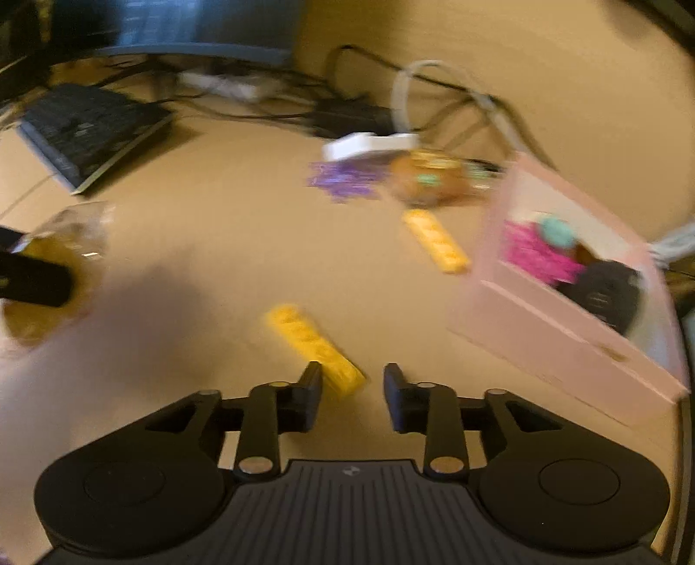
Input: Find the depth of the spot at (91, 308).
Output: Somewhere near 16.8 centimetres.
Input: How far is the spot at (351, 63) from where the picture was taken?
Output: It's about 35.0 centimetres away.
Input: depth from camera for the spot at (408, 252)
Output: I'd estimate 25.4 centimetres.
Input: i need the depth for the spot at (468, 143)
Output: Roughly 36.0 centimetres.
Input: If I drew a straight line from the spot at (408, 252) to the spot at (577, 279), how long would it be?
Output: Straight line: 14.2 centimetres.
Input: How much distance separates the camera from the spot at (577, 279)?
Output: About 21.4 centimetres from the camera.
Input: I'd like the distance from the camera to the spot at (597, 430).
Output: Depth: 18.5 centimetres.
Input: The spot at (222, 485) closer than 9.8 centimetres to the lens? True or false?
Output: True.
